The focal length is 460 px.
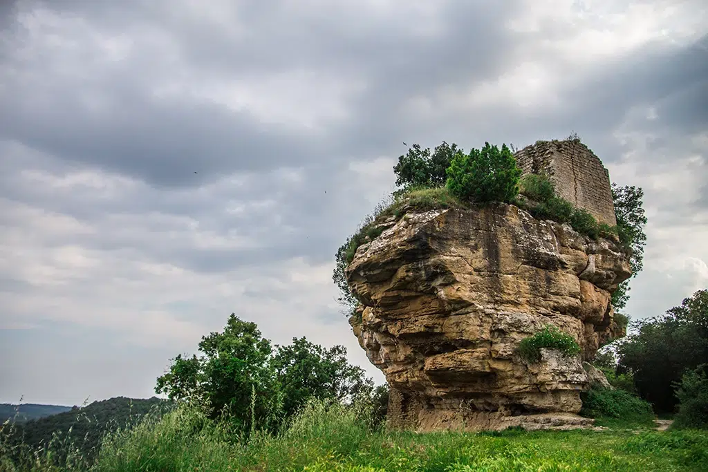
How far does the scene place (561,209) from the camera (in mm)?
16234

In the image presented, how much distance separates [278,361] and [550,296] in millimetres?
13403

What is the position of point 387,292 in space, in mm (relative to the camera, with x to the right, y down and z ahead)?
(1101, 1861, 15117)

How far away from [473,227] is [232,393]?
33.2ft

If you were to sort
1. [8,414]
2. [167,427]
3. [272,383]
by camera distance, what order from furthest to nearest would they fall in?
1. [272,383]
2. [167,427]
3. [8,414]

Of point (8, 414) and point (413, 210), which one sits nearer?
point (8, 414)

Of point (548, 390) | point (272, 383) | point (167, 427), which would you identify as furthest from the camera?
point (272, 383)

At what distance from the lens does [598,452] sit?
870 centimetres

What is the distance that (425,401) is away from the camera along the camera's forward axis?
55.7ft

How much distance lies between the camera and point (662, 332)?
59.2 feet

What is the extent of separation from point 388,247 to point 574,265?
6558 mm

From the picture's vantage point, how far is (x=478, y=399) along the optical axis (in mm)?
14820

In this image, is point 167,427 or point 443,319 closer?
point 167,427

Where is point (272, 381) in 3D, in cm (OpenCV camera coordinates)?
(-316, 562, 1775)

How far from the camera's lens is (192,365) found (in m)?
17.3

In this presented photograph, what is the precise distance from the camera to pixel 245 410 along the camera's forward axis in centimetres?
1606

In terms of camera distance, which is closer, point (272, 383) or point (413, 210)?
point (413, 210)

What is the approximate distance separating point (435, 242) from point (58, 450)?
10311 mm

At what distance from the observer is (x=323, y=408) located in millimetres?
11047

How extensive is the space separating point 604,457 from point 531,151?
519 inches

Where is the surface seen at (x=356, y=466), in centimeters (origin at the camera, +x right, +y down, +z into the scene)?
(4, 338, 676)

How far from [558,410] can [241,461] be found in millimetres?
9841

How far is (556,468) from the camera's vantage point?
590cm
